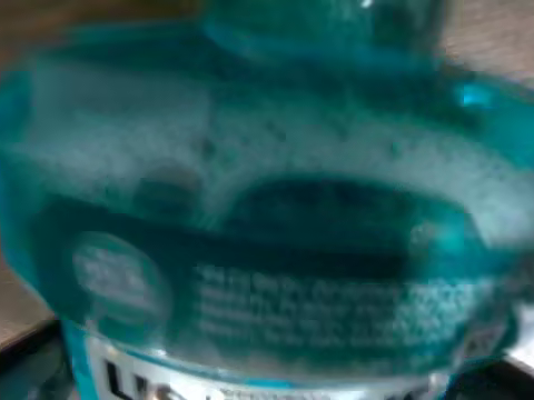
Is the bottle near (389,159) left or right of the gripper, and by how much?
right: 2.5cm
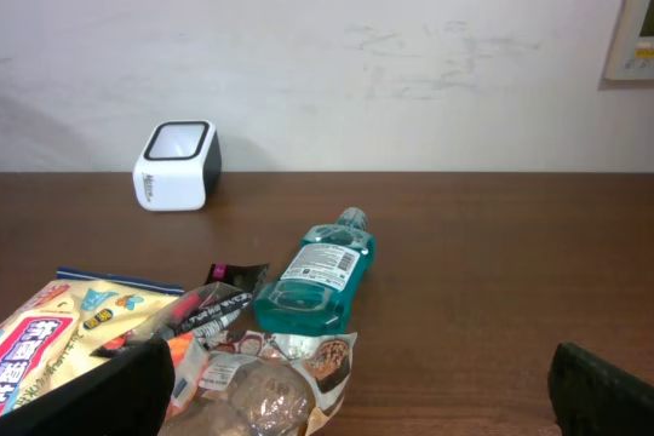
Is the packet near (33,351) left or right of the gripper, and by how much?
left: 22.3cm
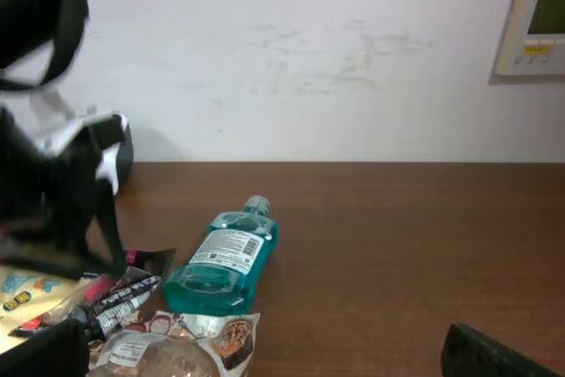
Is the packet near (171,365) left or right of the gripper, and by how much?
left: 6.2cm
